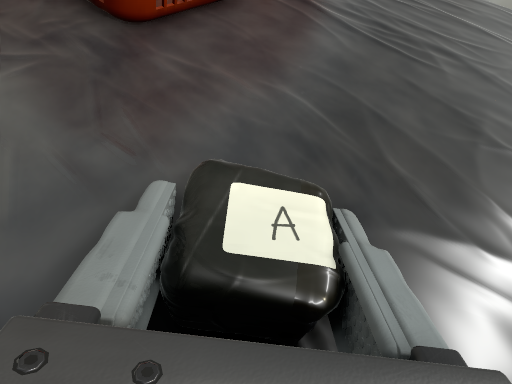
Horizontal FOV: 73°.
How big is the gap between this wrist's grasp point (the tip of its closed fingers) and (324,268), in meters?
0.048

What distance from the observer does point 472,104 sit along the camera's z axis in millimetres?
306

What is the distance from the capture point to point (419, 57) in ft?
1.160

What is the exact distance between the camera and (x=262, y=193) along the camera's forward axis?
0.429 feet

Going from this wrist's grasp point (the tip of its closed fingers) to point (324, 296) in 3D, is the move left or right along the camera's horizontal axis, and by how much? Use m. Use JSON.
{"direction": "right", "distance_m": 0.024}

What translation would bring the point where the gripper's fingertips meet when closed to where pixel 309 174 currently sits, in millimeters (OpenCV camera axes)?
(35, -24, 55)

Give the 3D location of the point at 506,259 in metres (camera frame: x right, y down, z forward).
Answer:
(0.138, 0.037, 0.191)

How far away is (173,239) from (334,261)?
0.057m

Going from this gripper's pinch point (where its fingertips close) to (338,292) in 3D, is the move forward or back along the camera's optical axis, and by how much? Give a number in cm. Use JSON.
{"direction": "back", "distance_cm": 4.1}

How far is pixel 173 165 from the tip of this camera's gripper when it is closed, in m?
0.066

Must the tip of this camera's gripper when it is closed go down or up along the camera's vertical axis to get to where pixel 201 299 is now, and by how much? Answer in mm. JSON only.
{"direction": "down", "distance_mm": 20}

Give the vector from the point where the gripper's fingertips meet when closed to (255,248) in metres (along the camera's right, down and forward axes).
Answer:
(0.002, 0.005, -0.039)

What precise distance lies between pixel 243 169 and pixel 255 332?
0.062m

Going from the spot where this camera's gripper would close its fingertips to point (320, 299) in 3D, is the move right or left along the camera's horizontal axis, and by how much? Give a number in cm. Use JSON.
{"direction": "right", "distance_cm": 2.3}

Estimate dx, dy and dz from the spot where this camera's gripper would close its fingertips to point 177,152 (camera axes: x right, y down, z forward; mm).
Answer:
(-43, -37, 49)

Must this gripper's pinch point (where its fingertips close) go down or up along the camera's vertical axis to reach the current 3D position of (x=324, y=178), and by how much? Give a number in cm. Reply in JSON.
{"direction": "up", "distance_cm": 2.2}

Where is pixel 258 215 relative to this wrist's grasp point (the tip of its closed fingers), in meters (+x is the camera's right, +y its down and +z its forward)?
(0.003, -0.005, -0.029)

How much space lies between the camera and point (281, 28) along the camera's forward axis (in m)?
0.339

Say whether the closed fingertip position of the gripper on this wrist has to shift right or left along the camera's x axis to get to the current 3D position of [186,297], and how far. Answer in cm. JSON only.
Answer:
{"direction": "left", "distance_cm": 2.0}

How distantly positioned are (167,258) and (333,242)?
0.192 ft
